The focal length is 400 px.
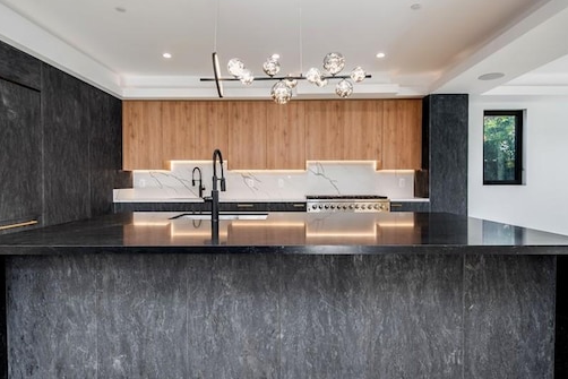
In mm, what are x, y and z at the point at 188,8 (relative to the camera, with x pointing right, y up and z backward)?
(-801, 1511, -3387)

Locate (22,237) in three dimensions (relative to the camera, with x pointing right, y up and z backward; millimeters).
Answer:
(-1217, -222, -1840)

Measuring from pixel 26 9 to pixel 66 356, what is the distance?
9.88 ft

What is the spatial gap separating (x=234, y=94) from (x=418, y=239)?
4.20m

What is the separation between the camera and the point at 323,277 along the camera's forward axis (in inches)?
78.6

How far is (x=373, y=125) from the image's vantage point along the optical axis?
567 cm

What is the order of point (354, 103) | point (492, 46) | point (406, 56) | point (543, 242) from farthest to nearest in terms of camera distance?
point (354, 103), point (406, 56), point (492, 46), point (543, 242)

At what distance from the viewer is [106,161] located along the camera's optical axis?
5.26 metres

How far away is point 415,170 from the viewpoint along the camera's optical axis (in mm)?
5737

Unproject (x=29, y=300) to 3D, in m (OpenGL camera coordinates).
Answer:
(-1.27, -0.56, -1.97)

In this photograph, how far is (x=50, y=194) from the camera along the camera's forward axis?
4040mm

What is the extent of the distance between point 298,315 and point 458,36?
338 cm

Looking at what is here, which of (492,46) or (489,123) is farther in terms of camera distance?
(489,123)

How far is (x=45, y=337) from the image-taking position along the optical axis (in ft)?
6.48

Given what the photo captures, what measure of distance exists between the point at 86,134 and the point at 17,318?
3.21 m

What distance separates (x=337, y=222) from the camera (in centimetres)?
244

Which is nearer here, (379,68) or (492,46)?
(492,46)

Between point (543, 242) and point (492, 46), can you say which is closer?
point (543, 242)

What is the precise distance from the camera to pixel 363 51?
14.7ft

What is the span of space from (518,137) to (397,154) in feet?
7.17

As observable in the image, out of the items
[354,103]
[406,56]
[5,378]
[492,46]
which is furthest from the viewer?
[354,103]

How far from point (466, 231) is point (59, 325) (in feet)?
6.88

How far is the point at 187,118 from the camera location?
5678 millimetres
